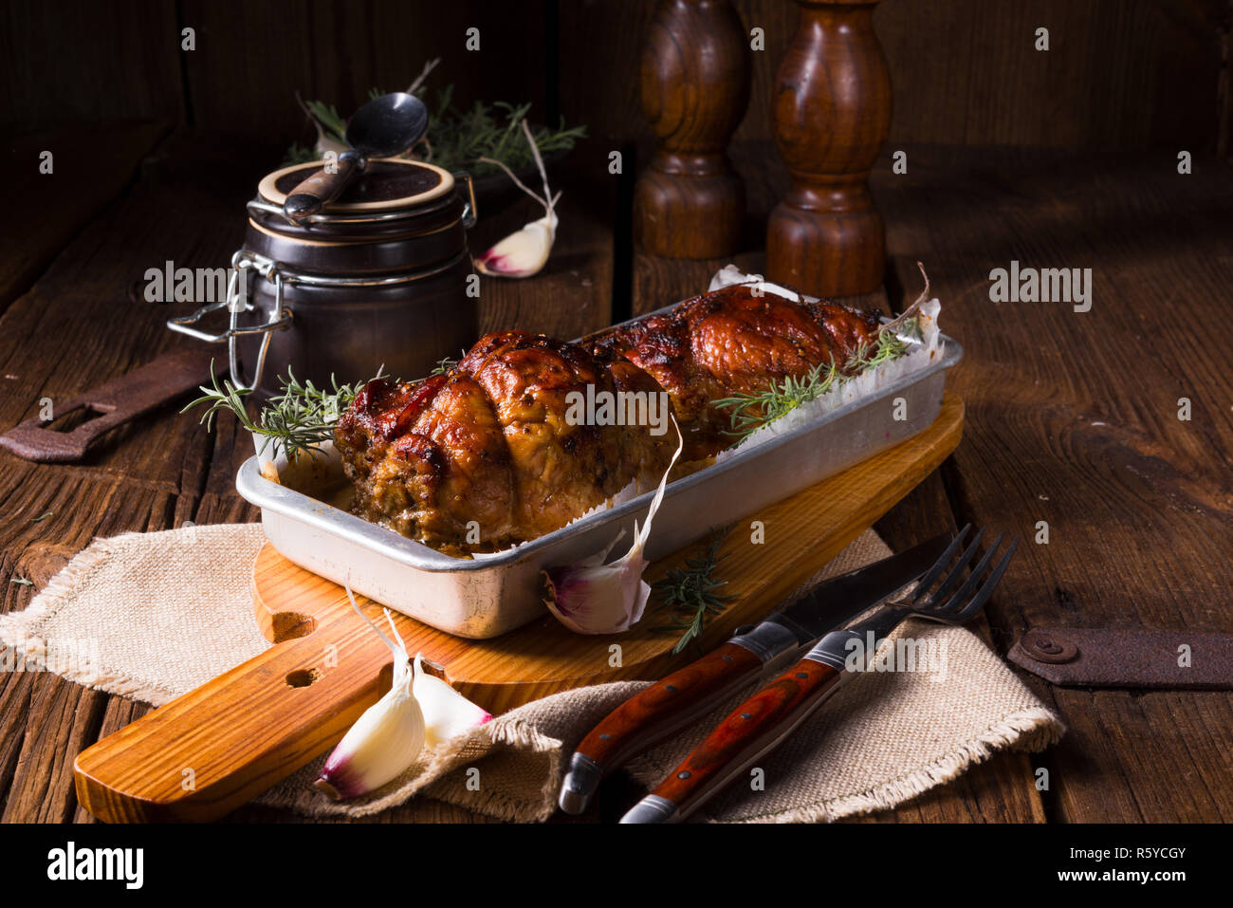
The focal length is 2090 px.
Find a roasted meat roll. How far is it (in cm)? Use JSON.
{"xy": [535, 431], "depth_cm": 81.9}
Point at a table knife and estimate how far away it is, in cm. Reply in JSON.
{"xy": [736, 666], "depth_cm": 77.9}
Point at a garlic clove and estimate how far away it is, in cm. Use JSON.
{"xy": [605, 583], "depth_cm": 79.5}
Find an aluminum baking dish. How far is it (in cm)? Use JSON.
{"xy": [517, 567], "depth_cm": 79.0}
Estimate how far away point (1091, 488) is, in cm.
98.9
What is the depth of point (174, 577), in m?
0.88
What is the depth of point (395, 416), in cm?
83.3
